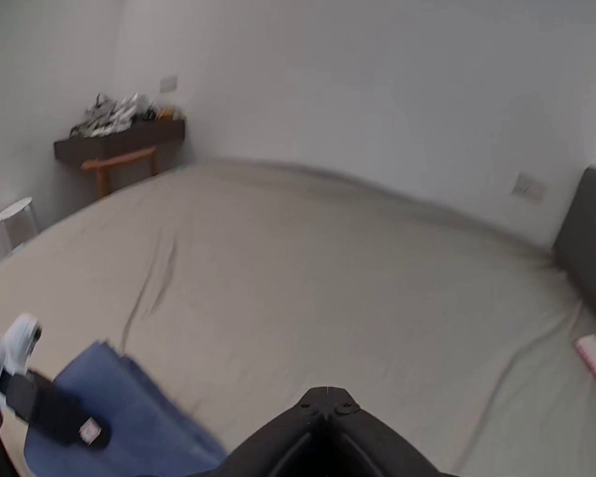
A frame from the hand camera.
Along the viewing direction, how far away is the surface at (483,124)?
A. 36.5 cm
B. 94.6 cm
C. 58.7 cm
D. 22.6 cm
B

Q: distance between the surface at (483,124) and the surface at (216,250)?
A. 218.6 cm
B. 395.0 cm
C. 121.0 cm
C

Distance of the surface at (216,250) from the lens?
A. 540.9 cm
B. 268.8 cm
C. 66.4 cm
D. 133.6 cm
C

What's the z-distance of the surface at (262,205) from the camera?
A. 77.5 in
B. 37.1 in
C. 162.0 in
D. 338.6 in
B

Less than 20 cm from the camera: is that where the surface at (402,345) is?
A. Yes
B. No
B

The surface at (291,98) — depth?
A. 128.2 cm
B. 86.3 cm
A

